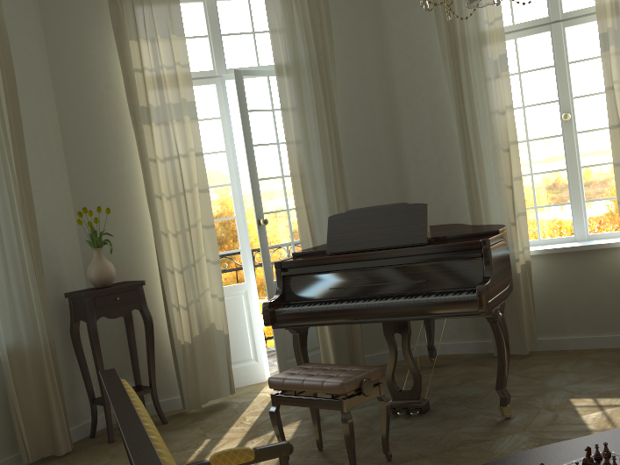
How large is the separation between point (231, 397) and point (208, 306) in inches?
31.6

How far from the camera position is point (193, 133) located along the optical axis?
6.21 m

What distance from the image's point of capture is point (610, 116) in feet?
19.6

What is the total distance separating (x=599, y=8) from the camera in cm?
593

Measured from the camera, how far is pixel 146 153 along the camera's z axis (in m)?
6.14

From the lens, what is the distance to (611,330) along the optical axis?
20.6 feet

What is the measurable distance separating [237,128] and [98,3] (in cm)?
778

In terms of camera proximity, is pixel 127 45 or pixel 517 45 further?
pixel 517 45

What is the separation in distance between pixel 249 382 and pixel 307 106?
244cm

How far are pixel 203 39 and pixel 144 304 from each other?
93.7 inches

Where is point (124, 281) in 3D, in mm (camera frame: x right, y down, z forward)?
(-1486, 390, 6208)

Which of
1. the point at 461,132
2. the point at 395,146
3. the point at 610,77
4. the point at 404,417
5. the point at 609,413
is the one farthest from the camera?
the point at 395,146

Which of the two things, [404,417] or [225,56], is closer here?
[404,417]

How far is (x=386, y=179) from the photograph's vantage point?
6916 millimetres

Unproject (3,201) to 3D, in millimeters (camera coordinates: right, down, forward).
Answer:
(-2067, -209, 5265)

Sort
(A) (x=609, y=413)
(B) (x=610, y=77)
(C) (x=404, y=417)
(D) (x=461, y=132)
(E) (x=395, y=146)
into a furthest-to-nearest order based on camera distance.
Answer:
(E) (x=395, y=146) → (D) (x=461, y=132) → (B) (x=610, y=77) → (C) (x=404, y=417) → (A) (x=609, y=413)

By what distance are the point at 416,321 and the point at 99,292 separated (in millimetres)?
2864

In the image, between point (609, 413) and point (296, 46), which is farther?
point (296, 46)

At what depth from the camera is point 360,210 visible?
5.22 meters

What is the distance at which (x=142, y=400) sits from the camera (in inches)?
240

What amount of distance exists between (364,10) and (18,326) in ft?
12.8

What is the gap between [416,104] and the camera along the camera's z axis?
22.4 ft

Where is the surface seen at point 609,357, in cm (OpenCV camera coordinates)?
(232, 97, 600)
